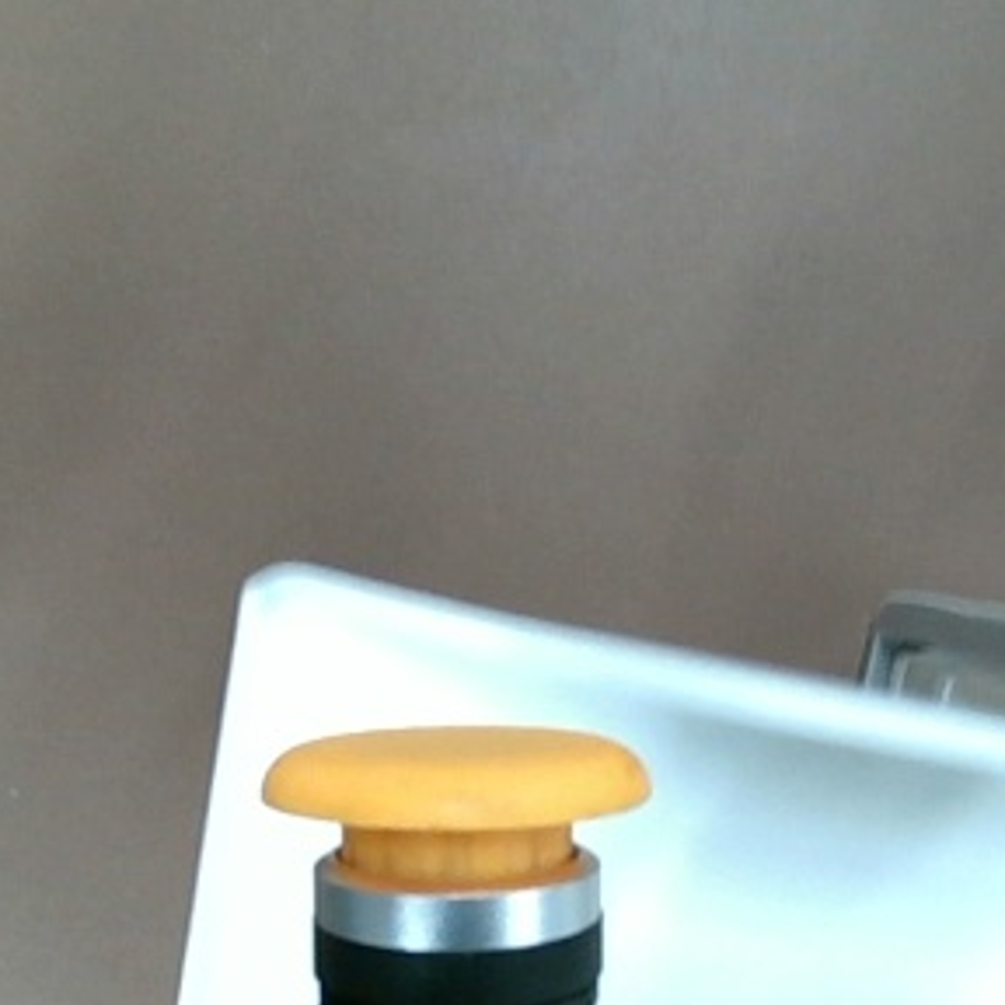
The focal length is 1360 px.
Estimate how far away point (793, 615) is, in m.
0.445
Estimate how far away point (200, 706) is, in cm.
45.6
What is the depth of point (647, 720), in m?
0.244
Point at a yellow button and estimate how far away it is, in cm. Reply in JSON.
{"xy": [448, 807], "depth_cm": 12.9}
